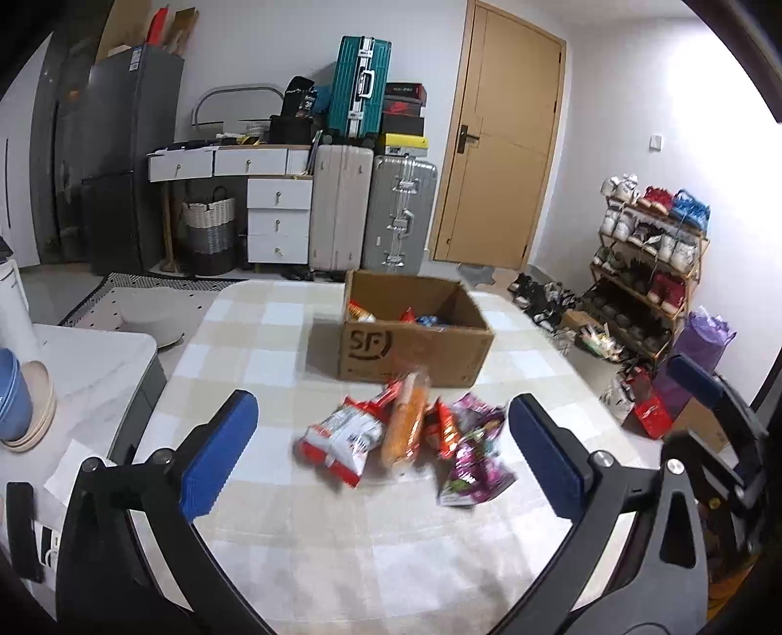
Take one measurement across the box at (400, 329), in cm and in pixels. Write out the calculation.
Actual span ≈ 23.5 cm
Edges: (342, 324), (493, 337)
Span in pixels = √((493 − 342)² + (337 − 324)²) = 152 px
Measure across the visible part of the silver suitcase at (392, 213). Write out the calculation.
Actual span ≈ 35.7 cm
Edges: (368, 210), (429, 218)
Span in pixels = √((429 − 368)² + (218 − 210)²) = 62 px
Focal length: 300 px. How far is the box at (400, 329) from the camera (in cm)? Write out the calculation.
Depth = focal length × actual span ÷ span in pixels = 300 × 23.5 ÷ 152 = 46.4 cm
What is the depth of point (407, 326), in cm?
45.1
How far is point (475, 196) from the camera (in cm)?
225.6
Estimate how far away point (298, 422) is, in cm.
39.3
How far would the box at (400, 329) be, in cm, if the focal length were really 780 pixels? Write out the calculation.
Depth = focal length × actual span ÷ span in pixels = 780 × 23.5 ÷ 152 = 120.6 cm
